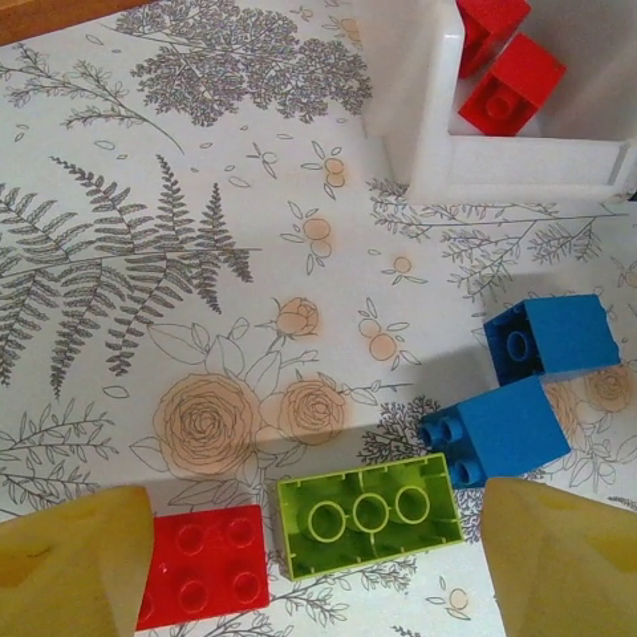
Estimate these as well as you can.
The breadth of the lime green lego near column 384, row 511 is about 31 mm.
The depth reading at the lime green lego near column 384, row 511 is 181 mm.
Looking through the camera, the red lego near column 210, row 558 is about 162 mm away.
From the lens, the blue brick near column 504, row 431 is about 190 mm away.
